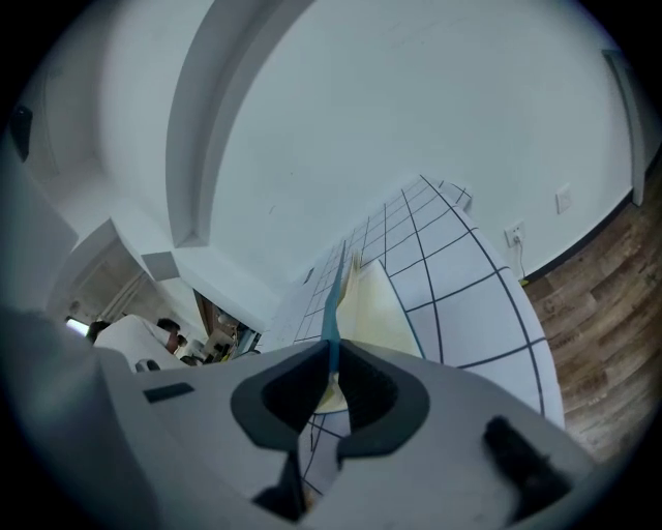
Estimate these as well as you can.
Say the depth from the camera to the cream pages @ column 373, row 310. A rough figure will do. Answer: 199 millimeters
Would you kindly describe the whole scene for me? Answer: A gripper with dark fingers is holding what looks like a thin notebook with a blue cover and cream pages, above a white surface with a dark grid pattern. Around it are plain white walls and a brown wood-look floor on the right. At the far left, some people and clutter are visible in the background.
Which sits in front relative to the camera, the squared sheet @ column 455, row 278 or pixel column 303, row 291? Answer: The squared sheet @ column 455, row 278
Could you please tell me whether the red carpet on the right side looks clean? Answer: There is no red carpet on the right; the floor there is brown and wood-look.
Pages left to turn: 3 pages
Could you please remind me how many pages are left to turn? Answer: There are 3 pages left to turn.
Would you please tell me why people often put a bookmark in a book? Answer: People use a bookmark so they can easily find where they stopped reading.
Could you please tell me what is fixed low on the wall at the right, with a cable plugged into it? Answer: A white power outlet.
